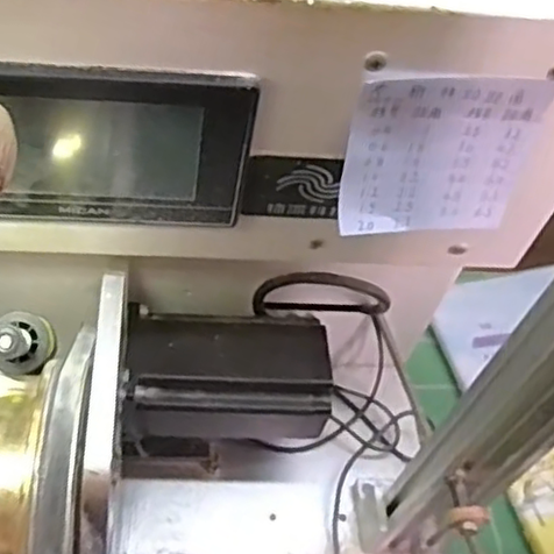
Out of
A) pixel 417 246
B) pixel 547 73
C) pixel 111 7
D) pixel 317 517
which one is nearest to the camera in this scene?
pixel 111 7

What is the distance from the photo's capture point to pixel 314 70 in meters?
0.268

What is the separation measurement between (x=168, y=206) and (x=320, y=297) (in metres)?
0.162

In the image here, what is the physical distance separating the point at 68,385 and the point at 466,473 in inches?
7.36

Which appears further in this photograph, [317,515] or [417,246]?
[317,515]

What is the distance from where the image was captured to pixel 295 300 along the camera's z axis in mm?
450

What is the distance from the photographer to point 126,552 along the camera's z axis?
1.470 ft

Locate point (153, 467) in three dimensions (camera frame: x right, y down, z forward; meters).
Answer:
(-0.079, 0.118, 0.473)

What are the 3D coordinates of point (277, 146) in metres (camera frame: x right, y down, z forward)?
(0.000, -0.054, 0.298)

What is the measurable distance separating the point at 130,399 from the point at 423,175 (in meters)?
0.193

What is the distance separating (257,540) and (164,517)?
0.058 metres

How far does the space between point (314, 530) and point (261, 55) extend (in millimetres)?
315

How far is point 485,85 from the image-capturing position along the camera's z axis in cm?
28.2

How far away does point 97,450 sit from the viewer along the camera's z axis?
0.285m

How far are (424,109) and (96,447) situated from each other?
0.182 metres

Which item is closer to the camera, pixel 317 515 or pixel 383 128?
pixel 383 128

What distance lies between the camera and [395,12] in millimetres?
249

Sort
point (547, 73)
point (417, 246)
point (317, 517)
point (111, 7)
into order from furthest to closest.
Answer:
point (317, 517), point (417, 246), point (547, 73), point (111, 7)

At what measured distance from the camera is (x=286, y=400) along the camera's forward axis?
415 mm

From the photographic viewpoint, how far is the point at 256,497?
0.482m

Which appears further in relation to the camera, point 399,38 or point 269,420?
point 269,420

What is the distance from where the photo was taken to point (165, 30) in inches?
9.72

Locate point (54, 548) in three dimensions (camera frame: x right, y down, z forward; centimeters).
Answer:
(-8.3, 9.9, 27.7)
